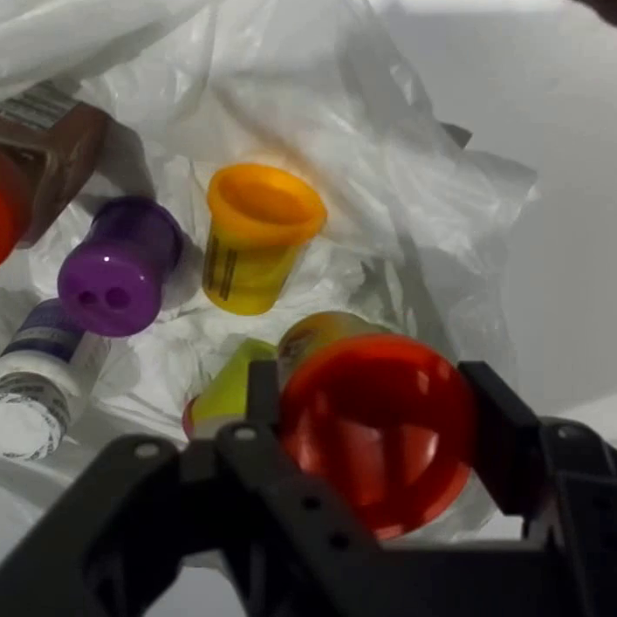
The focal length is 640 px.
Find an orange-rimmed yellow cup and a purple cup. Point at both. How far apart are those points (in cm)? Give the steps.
Orange-rimmed yellow cup: pixel (250, 257), depth ≈ 26.8 cm
Purple cup: pixel (115, 286), depth ≈ 27.0 cm
Offset across the image ≈ 5.8 cm
Depth offset = 27.0 - 26.8 = 0.2 cm
Total distance = √(offset across the image² + depth offset²) = √(5.8² + 0.2²) = 5.8 cm
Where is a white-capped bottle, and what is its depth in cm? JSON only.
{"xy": [28, 404], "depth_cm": 27.6}
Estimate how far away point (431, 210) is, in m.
0.249
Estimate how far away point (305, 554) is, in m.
0.085
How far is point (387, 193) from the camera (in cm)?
25.7
